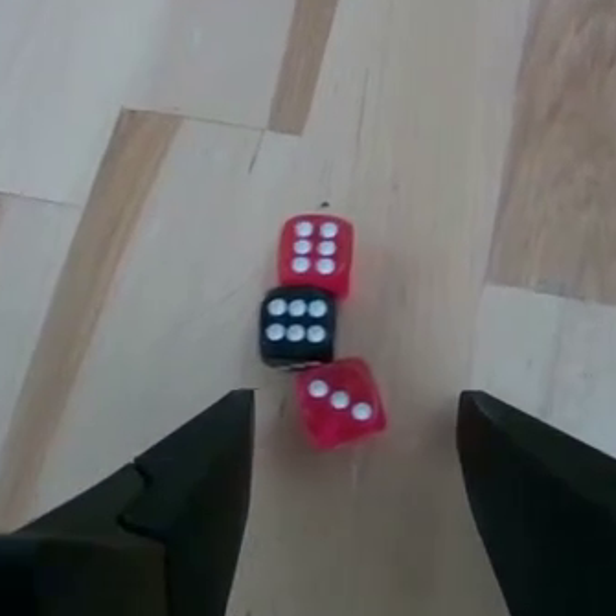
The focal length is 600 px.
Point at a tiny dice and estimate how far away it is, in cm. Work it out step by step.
Pixel: (296, 309)
Opposite edges: (297, 287), (297, 366)
Apparent size = 366 − 287 = 79 px
Physical size ≈ 1.4 cm
Depth = focal length × physical size ÷ apparent size = 600 × 1.4 ÷ 79 = 10.6 cm
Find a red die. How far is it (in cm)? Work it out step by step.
Pixel: (342, 410)
Opposite edges: (302, 413), (378, 391)
Apparent size = √((378 − 302)² + (413 − 391)²) = 79 px
Physical size ≈ 1.4 cm
Depth = focal length × physical size ÷ apparent size = 600 × 1.4 ÷ 79 = 10.6 cm
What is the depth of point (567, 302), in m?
0.117
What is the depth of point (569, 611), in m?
0.070
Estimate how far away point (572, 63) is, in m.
0.132
